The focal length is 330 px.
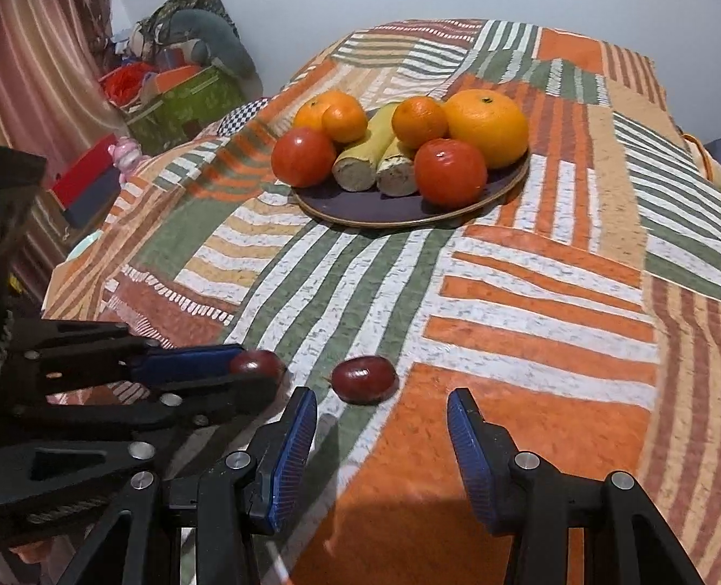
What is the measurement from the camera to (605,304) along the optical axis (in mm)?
140

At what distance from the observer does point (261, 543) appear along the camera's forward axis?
89 millimetres

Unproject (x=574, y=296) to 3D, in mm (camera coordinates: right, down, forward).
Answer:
(108, 0, 145)

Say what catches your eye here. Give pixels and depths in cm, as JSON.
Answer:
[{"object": "bedspread", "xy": [552, 293], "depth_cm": 15.0}]

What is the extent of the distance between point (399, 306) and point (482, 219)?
8.1cm

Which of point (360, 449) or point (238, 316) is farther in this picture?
point (238, 316)

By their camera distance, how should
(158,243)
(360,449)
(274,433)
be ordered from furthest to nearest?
(158,243)
(360,449)
(274,433)

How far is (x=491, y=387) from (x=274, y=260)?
5.93 inches

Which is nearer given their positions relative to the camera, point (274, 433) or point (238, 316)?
point (274, 433)

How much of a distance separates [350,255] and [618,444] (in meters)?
0.17

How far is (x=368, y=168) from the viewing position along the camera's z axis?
23.3 cm

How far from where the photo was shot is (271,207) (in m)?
0.27

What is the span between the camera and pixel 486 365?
134mm

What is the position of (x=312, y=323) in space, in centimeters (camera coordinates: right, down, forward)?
(-2.5, 1.6, 17.2)

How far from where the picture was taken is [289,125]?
364mm

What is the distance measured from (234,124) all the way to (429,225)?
872 mm

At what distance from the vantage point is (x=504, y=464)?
0.07 metres

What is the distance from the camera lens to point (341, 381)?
0.14 m
